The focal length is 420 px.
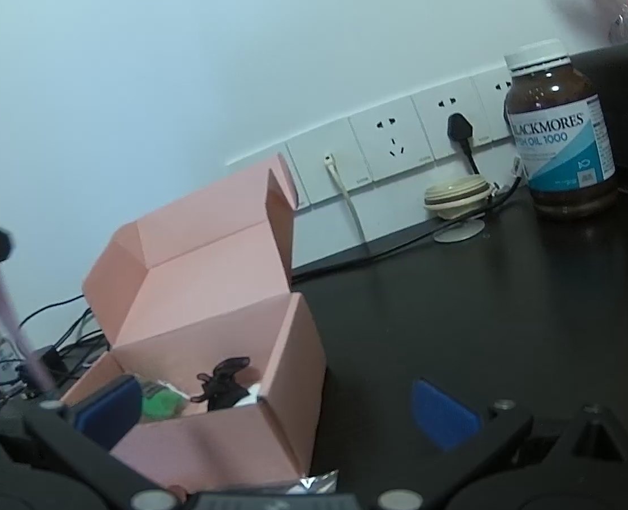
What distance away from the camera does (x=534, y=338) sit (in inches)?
8.78

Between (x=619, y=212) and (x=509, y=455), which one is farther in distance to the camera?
(x=619, y=212)

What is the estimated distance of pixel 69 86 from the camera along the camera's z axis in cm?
51.6

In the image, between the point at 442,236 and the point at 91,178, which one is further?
the point at 91,178

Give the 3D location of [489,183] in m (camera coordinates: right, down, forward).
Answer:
(0.210, -0.086, 0.464)

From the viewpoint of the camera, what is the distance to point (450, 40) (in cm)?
47.4

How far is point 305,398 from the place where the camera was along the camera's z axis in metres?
0.221

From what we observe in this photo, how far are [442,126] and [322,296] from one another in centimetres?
27.2

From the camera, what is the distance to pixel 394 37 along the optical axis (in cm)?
47.9

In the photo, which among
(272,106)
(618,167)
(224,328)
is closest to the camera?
(224,328)

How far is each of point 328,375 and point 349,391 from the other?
0.031m

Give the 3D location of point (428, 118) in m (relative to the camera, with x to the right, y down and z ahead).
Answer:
(0.147, -0.174, 0.498)

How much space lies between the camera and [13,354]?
635 millimetres

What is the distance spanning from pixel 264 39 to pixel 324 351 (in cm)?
40.3

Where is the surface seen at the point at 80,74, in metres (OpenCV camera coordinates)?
(-0.340, -0.278, 0.511)

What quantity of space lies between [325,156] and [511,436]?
1.561 ft

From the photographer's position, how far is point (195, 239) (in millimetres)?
393

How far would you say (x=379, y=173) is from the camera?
1.712ft

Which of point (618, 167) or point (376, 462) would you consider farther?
point (618, 167)

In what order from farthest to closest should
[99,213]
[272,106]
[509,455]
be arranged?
[99,213]
[272,106]
[509,455]

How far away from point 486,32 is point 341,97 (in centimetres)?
22.2

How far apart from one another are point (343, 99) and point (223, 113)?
158 mm

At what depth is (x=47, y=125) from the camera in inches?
21.01
